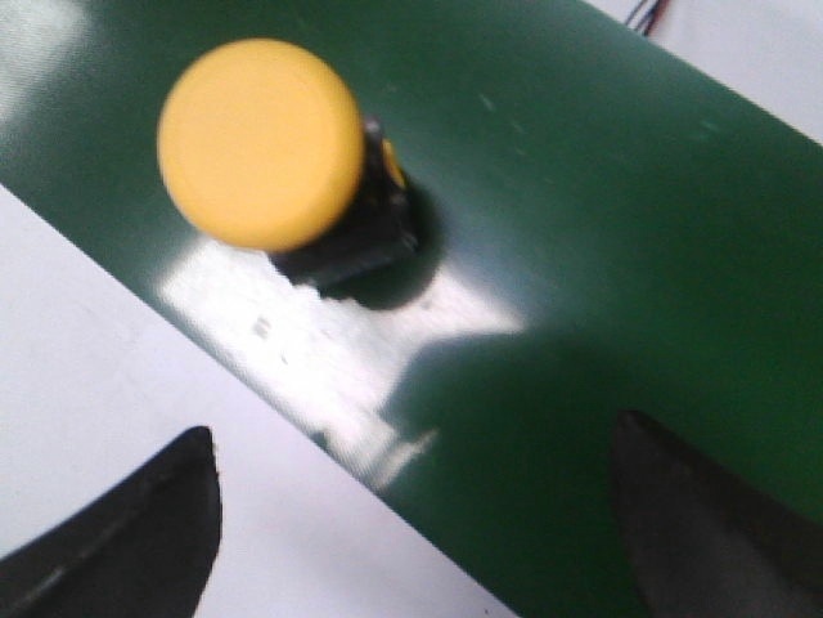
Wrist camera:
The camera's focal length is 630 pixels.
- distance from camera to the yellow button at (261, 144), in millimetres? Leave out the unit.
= 90
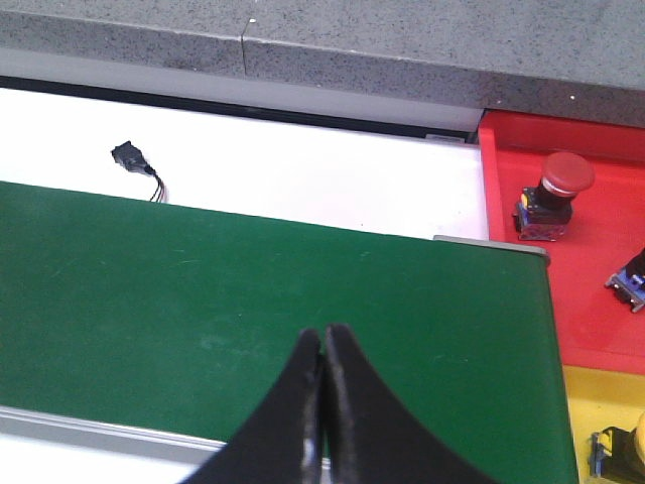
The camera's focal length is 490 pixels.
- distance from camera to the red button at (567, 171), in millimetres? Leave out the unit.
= 362
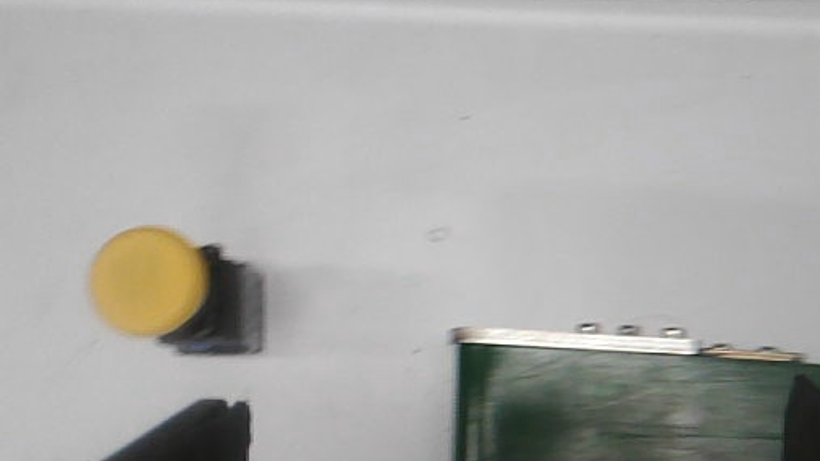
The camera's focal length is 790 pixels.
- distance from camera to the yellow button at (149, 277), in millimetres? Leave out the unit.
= 261
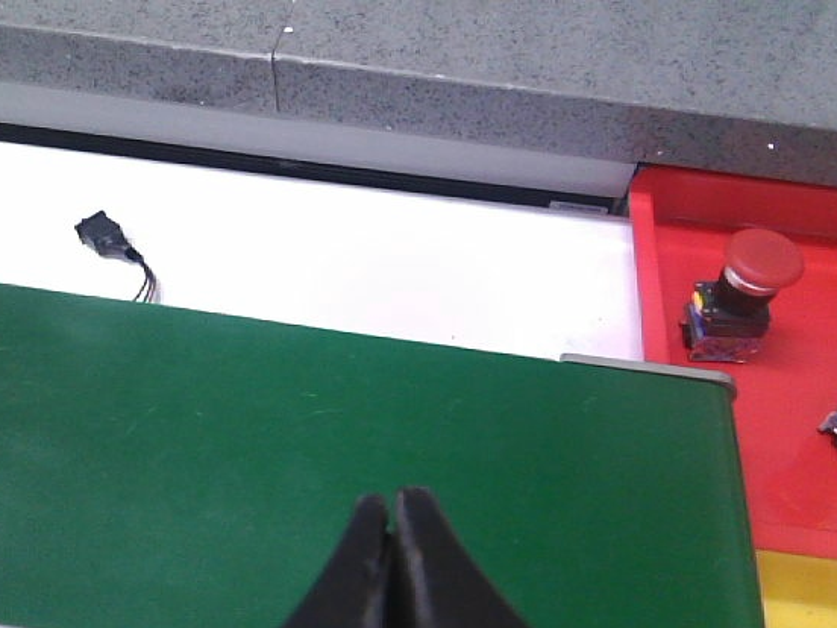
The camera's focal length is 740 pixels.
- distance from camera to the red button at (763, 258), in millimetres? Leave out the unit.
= 361
